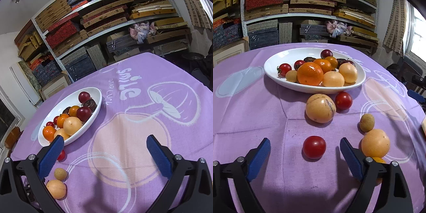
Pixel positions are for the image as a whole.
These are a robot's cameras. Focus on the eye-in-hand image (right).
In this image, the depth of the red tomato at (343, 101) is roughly 15.3 cm.
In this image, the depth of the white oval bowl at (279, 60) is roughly 25.6 cm.
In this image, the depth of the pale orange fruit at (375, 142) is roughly 9.9 cm.
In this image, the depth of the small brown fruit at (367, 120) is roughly 12.9 cm.
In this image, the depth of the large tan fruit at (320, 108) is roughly 13.1 cm.
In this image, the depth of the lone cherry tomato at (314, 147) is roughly 10.2 cm.
